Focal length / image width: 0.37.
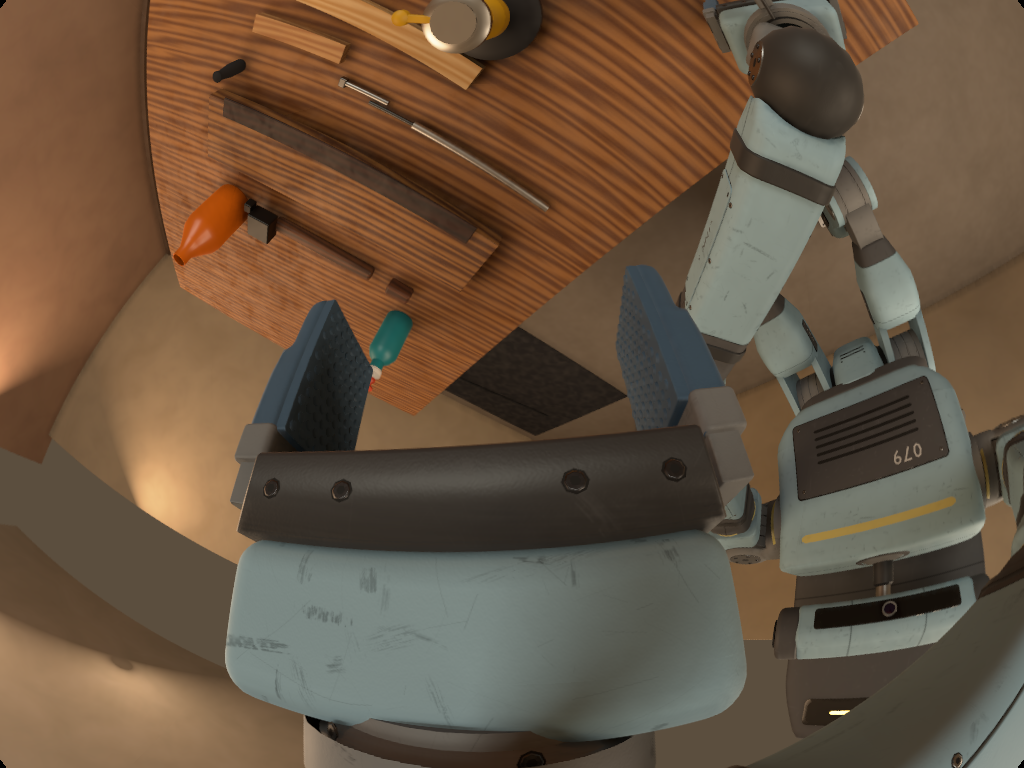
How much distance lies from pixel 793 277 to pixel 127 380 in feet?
11.561

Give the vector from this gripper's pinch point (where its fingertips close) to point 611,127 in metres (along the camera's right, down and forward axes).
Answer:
(0.124, -0.272, 0.230)

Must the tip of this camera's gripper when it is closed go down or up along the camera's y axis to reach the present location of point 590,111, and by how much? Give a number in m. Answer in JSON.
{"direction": "up", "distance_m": 0.286}

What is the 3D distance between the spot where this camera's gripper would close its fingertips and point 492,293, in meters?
0.533

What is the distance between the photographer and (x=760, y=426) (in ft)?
5.504

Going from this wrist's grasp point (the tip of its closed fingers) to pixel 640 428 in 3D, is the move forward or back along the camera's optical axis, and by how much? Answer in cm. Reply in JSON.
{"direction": "back", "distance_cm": 1.9}

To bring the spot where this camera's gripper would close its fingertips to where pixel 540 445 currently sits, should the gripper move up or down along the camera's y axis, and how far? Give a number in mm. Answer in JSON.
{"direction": "down", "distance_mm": 32}

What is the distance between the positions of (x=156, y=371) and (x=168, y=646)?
5.369 ft

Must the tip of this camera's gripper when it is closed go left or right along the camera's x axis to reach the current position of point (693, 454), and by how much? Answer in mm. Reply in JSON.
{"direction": "right", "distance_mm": 43}

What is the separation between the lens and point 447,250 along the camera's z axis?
54.7cm

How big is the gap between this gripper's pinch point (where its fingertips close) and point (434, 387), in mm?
873

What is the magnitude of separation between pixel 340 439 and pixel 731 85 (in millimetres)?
468

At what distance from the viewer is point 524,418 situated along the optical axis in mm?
2710

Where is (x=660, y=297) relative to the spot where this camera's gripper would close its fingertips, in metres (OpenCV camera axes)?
(0.052, -0.003, -0.030)

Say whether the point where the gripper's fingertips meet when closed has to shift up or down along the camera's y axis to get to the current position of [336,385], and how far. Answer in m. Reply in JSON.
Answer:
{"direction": "down", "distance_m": 0.022}

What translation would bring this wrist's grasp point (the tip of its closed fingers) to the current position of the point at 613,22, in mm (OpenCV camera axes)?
(112, -342, 124)

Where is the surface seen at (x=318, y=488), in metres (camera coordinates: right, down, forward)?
(-0.038, 0.020, 0.066)

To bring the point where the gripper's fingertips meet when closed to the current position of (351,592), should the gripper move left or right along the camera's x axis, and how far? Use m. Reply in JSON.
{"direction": "left", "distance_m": 0.016}

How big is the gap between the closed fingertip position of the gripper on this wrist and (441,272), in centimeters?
49.6

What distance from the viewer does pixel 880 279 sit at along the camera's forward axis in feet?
1.728
